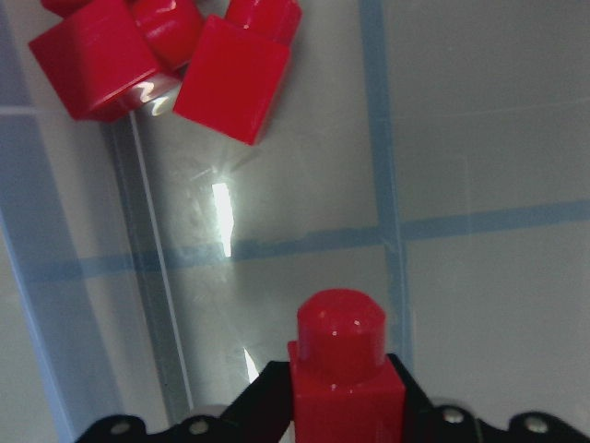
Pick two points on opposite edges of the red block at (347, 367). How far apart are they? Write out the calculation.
Physical size: about 3.2 cm
Endpoints: (291, 371), (391, 364)
Size in the image = sqrt((391 - 291)^2 + (371 - 364)^2) = 100 px
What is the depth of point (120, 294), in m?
0.200
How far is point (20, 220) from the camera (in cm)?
19.2
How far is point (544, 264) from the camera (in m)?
0.205
